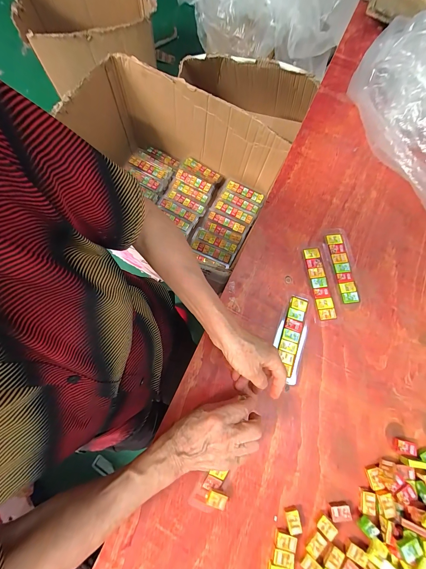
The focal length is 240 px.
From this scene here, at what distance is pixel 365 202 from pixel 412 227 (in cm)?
9.2

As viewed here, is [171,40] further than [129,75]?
Yes

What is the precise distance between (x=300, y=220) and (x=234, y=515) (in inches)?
17.85

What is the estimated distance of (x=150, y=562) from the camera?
304 mm

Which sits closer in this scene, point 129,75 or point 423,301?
point 423,301

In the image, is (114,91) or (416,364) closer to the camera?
(416,364)

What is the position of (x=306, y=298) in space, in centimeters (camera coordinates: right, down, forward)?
(14.9, 2.1, 39.2)

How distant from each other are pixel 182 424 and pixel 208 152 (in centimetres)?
71.7

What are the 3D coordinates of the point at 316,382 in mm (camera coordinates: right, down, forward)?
(155, 148, 373)

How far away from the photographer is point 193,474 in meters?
0.325

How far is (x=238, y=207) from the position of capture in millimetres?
744

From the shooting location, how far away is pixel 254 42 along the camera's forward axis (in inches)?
41.27

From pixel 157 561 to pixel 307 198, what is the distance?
1.919 feet

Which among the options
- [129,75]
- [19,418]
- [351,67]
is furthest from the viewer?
[129,75]

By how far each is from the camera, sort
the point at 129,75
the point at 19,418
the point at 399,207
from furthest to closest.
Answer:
the point at 129,75 > the point at 399,207 > the point at 19,418

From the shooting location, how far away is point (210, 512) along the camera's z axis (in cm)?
31.7

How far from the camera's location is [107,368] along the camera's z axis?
0.912 ft

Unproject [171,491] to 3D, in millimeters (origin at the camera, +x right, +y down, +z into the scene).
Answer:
(-59, 280, 324)

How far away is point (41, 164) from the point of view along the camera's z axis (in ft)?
0.564

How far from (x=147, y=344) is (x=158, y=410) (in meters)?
0.190

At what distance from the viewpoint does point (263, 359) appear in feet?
0.972

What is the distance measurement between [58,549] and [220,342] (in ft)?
0.861

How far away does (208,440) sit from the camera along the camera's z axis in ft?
0.923
